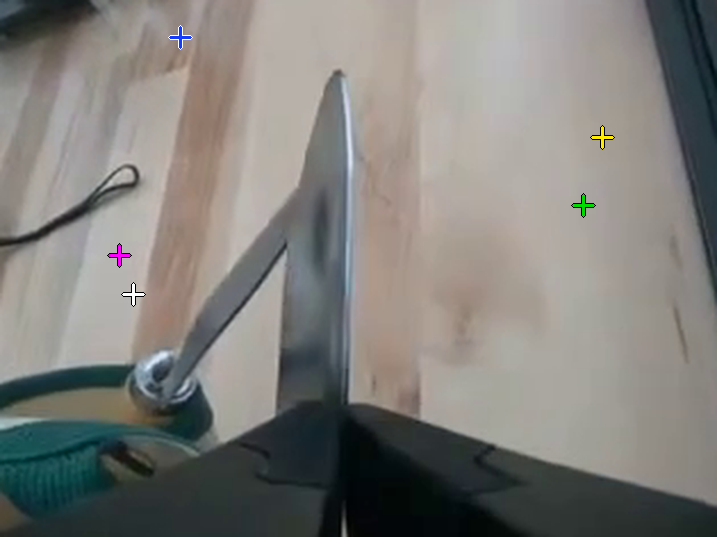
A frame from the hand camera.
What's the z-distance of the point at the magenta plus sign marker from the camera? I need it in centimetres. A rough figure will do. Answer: 35
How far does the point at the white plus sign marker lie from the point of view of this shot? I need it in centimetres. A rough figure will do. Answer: 34
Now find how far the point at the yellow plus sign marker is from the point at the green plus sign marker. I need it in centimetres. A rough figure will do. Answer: 3
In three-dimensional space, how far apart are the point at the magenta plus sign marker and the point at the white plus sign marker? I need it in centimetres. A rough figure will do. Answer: 3
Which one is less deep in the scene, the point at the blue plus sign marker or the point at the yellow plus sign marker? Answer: point at the yellow plus sign marker
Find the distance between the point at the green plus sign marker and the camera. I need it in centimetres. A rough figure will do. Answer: 28
